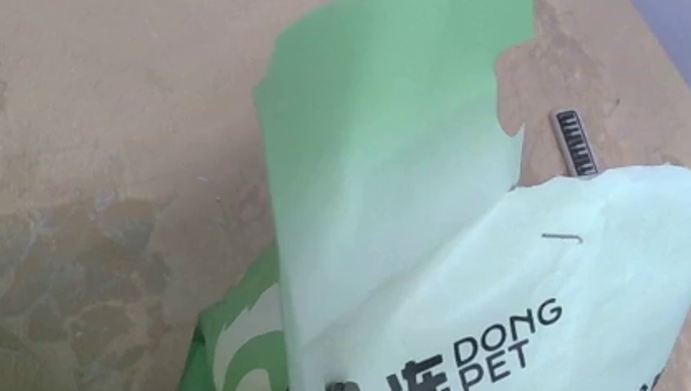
Need the closer of the point at column 557, row 207 and the point at column 7, row 120 to the camera. The point at column 557, row 207, by the look of it.
Need the camera-distance difference: the point at column 4, row 91 minus the point at column 342, row 88. (in centimeters) It's 18.9cm deeper.
Please report the distance between the lens and the point at column 423, row 237. (in centimeters) I'd say 15.8cm.
At what distance from the camera does the point at column 403, row 294 appear? (in centimeters) Close to 15.4cm.
How distant is the point at column 557, row 207 from the point at column 423, row 237? (in centimeters) Just about 3.8cm.
What's the depth to the point at column 140, row 62? (in centimeters) 36.5cm or so.
